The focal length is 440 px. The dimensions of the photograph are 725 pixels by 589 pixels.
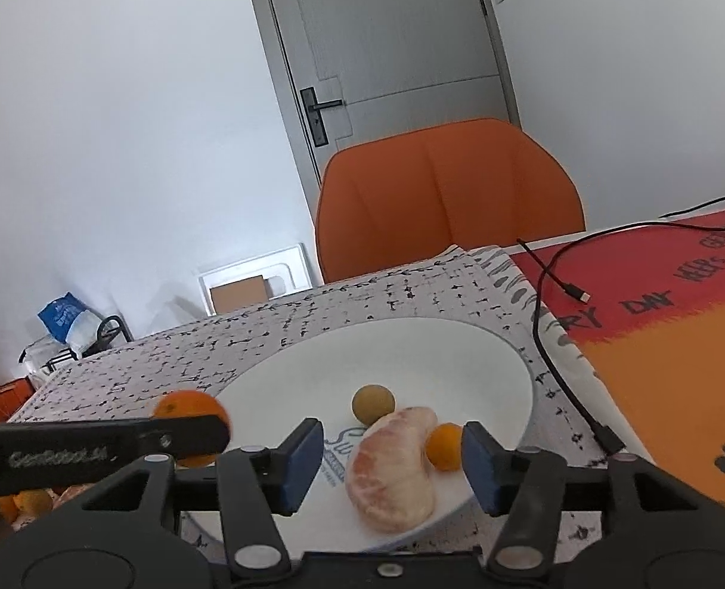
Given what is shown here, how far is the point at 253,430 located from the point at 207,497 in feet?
0.688

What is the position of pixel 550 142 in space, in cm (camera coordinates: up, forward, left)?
(54.3, 140.1, -64.8)

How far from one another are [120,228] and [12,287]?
2.704 ft

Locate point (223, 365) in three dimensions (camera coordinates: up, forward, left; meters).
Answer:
(-0.068, 0.421, 0.137)

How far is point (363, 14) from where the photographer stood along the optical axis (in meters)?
1.475

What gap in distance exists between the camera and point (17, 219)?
1.700 meters

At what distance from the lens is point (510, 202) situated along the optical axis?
0.773 m

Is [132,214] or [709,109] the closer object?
[709,109]

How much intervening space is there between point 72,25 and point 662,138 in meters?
2.238

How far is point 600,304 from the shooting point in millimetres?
349

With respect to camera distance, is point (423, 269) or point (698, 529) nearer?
point (698, 529)

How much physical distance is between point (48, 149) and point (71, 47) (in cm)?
47.9

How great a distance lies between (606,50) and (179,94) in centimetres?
152.8

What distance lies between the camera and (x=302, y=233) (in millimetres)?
1784

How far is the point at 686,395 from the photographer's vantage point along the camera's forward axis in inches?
8.55

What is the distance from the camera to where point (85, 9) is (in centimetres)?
138.0

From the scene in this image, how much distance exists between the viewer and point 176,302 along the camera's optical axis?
1.824 m

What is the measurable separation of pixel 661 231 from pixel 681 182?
0.451 metres

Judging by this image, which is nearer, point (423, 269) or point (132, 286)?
point (423, 269)

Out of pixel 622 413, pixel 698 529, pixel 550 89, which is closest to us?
pixel 698 529

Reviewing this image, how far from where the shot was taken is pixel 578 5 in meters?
0.881

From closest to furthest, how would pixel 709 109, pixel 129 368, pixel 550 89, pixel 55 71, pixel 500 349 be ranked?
1. pixel 500 349
2. pixel 129 368
3. pixel 709 109
4. pixel 550 89
5. pixel 55 71

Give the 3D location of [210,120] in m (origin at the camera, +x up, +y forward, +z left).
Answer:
(0.698, 1.613, 0.611)
